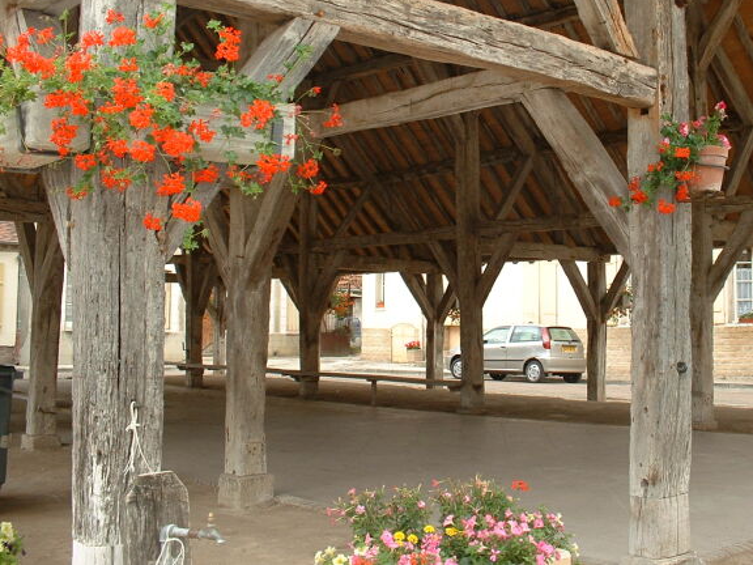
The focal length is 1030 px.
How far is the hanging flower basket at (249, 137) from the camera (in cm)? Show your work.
Endpoints: (199, 145), (296, 140)
Real size ≈ 33.9 cm
Size in pixels = sqrt((296 - 199)^2 + (145 - 140)^2) = 97 px
Depth = focal length * real size / size in pixels = 1030 * 33.9 / 97 = 360.0 cm
